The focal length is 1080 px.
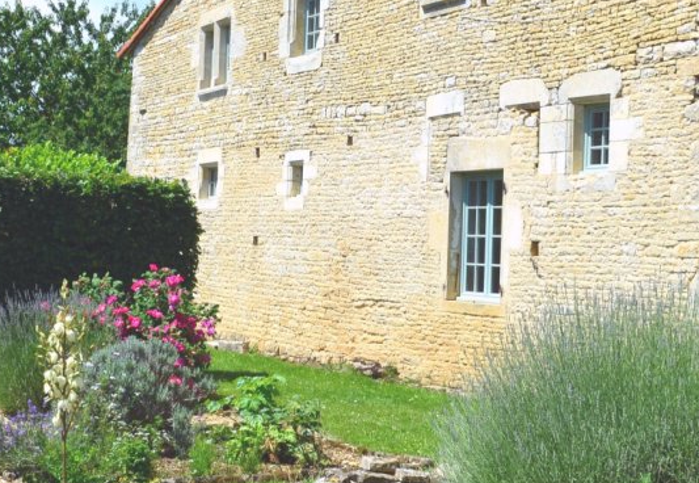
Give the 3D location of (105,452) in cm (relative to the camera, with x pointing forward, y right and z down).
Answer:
(738, -168, 145)

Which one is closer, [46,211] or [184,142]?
[46,211]

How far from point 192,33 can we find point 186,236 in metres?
5.50

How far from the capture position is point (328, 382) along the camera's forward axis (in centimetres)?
1202

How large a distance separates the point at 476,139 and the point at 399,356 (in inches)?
108

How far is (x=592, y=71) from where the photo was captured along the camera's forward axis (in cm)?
1030

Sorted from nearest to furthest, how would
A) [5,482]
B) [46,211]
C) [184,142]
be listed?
[5,482]
[46,211]
[184,142]

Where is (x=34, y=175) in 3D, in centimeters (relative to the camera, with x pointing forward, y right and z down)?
(1155, -343, -72)

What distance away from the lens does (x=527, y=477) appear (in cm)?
482

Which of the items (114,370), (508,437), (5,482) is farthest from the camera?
(114,370)

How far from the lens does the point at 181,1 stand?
17.6 meters

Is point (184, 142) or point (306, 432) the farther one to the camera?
point (184, 142)

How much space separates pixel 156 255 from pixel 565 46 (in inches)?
203

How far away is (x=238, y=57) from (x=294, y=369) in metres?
5.02

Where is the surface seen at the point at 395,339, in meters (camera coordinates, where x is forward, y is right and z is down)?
(12.65, 0.53, 1.14)

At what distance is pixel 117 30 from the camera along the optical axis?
1301 inches

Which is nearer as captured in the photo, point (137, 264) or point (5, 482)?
point (5, 482)

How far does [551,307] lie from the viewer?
234 inches

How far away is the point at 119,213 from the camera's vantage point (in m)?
12.1

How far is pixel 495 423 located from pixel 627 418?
2.08 feet

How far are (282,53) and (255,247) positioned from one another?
109 inches

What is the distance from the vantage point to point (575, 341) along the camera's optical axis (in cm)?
526

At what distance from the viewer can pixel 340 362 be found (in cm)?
1340
